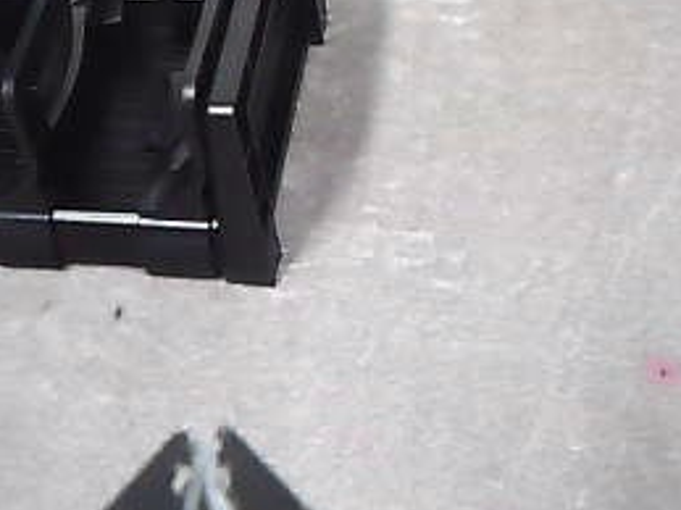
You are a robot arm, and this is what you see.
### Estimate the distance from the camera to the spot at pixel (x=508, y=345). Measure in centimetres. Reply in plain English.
About 34.4 cm from the camera.

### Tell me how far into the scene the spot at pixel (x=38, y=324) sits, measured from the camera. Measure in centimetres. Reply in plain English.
It's about 36.2 cm away.

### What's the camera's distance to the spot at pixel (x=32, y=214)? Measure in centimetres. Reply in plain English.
Approximately 36.1 cm.

